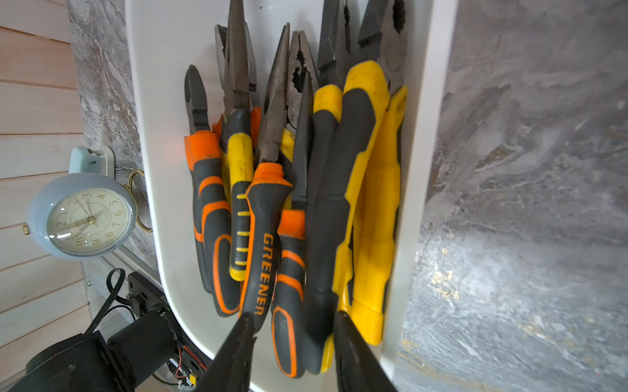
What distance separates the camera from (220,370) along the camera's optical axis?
2.72 inches

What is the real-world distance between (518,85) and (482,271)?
8.8cm

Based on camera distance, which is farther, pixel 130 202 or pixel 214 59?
pixel 130 202

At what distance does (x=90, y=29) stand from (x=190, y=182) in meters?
0.279

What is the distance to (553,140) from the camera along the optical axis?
11.1 centimetres

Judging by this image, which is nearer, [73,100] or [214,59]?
[214,59]

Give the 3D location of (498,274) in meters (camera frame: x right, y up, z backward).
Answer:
(0.097, -0.039, -0.131)

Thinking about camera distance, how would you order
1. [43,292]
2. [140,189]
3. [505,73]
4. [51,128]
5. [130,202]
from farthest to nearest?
[43,292] → [51,128] → [140,189] → [130,202] → [505,73]

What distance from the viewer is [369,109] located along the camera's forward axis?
0.100 m

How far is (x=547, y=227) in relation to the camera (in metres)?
0.118

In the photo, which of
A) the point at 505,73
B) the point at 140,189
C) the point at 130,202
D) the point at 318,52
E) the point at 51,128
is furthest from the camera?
the point at 51,128

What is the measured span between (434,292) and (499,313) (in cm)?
3.1

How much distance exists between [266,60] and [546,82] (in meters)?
0.150

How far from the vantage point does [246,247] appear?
12.9cm

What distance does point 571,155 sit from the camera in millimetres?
110

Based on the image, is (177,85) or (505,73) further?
(177,85)

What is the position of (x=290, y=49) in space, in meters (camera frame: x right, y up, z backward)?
(-0.015, 0.085, -0.143)

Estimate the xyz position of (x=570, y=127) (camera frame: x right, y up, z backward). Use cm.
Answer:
(10.9, 2.7, -10.8)

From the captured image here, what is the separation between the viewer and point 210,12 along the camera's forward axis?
154 millimetres

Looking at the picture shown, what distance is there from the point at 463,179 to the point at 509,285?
57 millimetres

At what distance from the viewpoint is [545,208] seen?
0.117 metres

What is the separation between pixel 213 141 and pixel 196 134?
1.1 centimetres

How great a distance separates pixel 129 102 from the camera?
0.254 m
